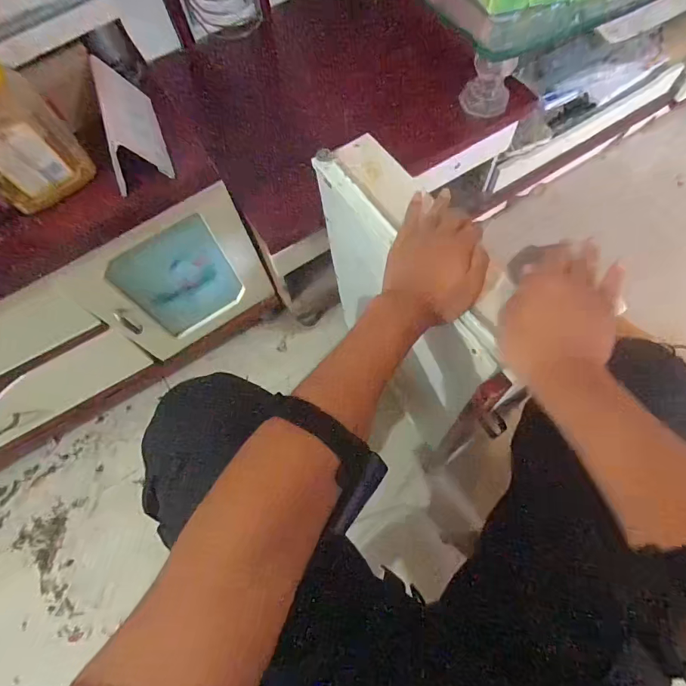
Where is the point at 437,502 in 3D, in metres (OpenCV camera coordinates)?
(0.180, 0.303, 0.804)

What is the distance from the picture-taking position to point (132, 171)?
1.698ft

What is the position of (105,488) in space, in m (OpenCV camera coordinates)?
(-0.474, 0.290, 0.846)

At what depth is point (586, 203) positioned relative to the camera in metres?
1.113

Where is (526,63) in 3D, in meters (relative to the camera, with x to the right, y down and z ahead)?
(0.390, -0.596, 0.903)

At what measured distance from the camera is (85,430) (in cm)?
86.6

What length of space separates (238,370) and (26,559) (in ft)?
1.660

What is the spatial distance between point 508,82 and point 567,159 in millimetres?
403

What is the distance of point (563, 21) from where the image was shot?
57.8cm

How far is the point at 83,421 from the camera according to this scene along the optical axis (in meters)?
0.865

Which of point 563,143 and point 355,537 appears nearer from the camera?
point 355,537

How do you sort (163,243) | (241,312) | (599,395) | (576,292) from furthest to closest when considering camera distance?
(241,312) > (163,243) > (576,292) > (599,395)

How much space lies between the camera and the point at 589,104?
38.38 inches

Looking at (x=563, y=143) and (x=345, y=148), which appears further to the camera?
(x=563, y=143)

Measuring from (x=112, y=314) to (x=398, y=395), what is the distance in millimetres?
515

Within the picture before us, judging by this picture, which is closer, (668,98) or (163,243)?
(163,243)

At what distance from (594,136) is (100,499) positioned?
4.463ft

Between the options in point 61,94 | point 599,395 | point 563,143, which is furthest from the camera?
point 563,143

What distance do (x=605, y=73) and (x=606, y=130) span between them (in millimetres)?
129

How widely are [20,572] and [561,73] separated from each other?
146.9cm

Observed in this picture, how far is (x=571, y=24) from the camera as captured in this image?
1.924 ft

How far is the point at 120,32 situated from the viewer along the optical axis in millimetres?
570

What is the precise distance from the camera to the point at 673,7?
0.812m
